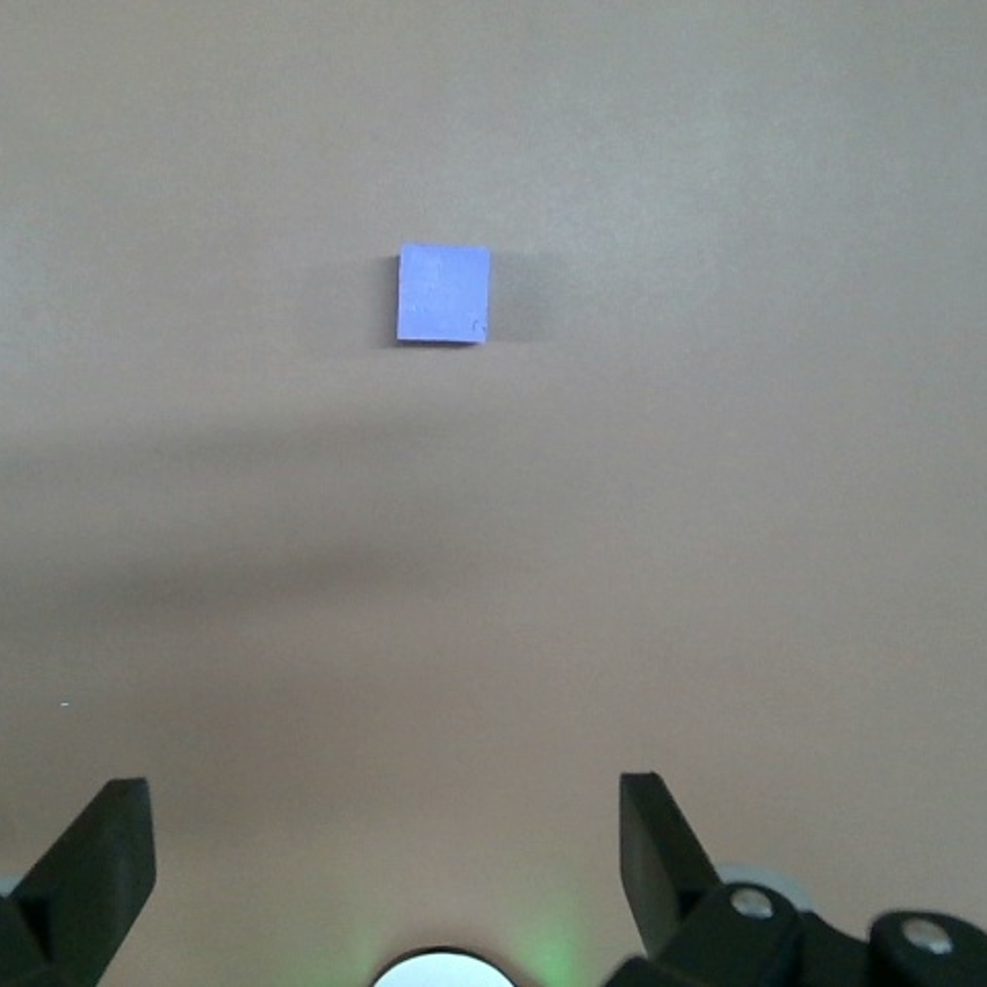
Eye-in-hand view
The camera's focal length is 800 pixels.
Q: Horizontally speaking, is the purple cube @ <443, 278> right of the tool tip?
A: yes
Q: How far forward until the jaws are level with the purple cube @ <443, 278> in cm? Leave out the unit.
A: 38.3
Q: Homework: given the wrist camera view, must the robot's hand move up or down to point directly at the purple cube @ <443, 278>?
A: up
